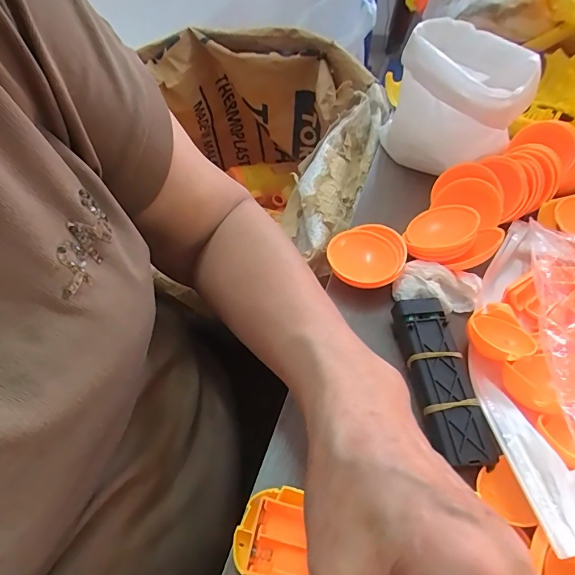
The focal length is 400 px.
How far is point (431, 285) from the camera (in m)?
0.295
